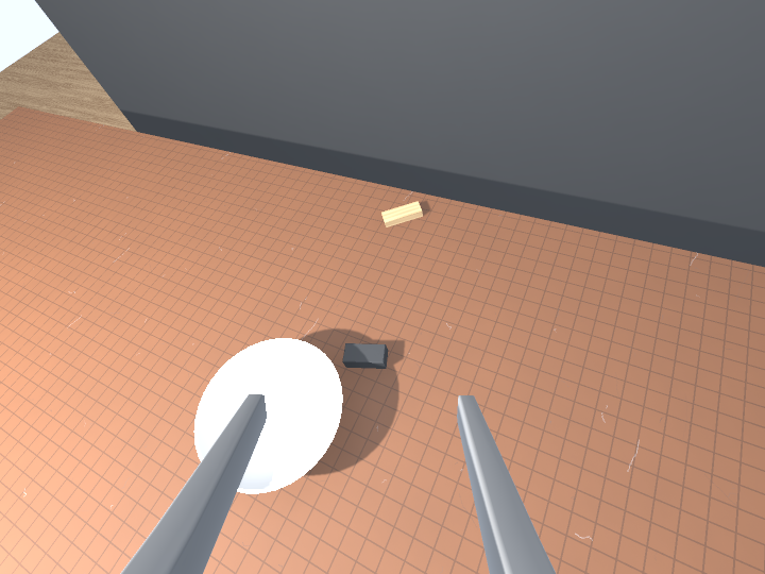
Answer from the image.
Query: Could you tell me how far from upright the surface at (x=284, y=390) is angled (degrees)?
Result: Roughly 88°
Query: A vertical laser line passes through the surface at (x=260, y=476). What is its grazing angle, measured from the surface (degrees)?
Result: Roughly 40°
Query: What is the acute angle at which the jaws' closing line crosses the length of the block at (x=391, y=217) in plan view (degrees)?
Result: Roughly 14°
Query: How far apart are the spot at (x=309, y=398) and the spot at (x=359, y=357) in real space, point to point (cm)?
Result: Roughly 6.3 centimeters
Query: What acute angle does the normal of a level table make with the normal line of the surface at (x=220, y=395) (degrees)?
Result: Roughly 59°
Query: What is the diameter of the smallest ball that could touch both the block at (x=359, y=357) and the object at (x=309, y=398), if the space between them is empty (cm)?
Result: Roughly 1.9 centimeters
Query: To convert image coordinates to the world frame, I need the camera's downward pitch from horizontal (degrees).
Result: Roughly 55°
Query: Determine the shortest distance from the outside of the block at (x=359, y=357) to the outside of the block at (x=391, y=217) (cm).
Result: Roughly 16.7 centimeters
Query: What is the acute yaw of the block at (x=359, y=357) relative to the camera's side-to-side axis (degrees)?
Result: Roughly 6°
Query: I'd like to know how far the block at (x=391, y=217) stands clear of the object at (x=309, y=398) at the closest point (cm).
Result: Roughly 18.9 centimeters
